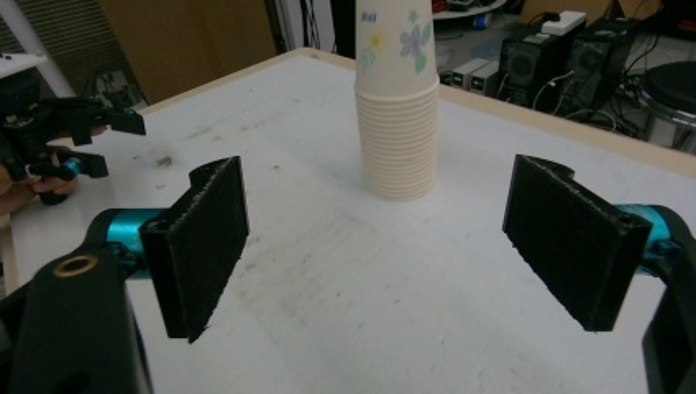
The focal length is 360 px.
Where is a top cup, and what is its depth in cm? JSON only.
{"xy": [394, 36], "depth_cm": 25.2}
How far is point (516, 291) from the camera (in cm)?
25.4
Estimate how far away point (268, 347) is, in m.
0.246
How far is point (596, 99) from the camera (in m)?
1.490
